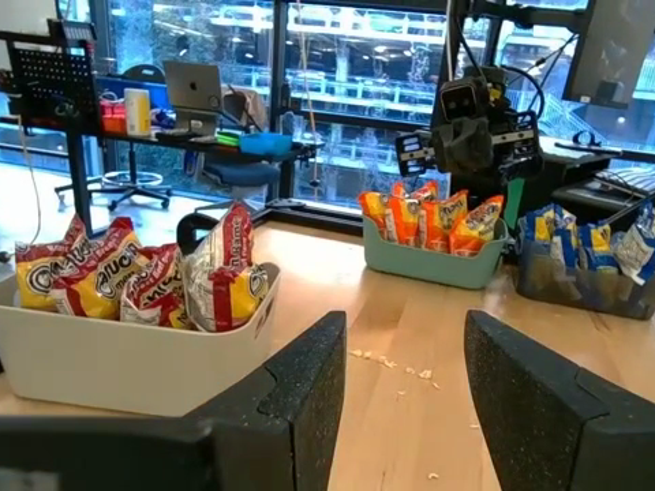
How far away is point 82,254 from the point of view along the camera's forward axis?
0.350 metres

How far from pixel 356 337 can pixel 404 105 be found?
10.002 ft

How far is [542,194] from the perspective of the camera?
108.7cm

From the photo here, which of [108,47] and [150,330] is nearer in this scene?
[150,330]

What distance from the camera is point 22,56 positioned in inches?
84.87

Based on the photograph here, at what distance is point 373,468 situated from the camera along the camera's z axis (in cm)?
30.4

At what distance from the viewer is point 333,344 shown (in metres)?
0.085

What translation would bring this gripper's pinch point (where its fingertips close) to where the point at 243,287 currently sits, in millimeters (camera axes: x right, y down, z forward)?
(-79, 10, 216)

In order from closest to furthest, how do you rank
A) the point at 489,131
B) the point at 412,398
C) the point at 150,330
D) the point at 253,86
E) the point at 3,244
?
the point at 150,330 → the point at 412,398 → the point at 489,131 → the point at 3,244 → the point at 253,86

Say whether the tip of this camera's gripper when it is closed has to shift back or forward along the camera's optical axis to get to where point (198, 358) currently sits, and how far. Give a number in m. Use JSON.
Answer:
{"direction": "forward", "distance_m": 0.202}

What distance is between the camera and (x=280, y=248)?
69.4 centimetres

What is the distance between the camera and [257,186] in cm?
317.0

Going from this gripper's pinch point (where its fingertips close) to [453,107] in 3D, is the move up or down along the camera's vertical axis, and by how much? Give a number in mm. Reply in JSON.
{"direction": "up", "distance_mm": 203}

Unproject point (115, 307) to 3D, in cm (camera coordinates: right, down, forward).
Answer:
(-15.4, 4.6, 33.5)

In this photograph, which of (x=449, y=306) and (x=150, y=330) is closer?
(x=150, y=330)

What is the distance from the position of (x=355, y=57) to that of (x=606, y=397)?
346.8 cm

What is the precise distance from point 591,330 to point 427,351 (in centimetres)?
22.9

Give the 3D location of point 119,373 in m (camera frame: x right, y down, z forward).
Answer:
(-0.147, 0.091, 0.324)

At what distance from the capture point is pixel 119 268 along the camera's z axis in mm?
378

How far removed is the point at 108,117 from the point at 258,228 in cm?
180.8

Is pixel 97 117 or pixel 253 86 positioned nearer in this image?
pixel 97 117

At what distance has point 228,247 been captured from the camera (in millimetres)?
373

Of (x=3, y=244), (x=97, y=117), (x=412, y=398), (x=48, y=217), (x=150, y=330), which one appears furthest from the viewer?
(x=48, y=217)

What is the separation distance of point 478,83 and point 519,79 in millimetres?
134

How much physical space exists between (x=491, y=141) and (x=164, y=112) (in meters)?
2.267

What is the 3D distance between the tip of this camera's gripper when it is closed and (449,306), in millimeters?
467

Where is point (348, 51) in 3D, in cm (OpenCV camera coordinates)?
(16.0, -142.0, 323.2)
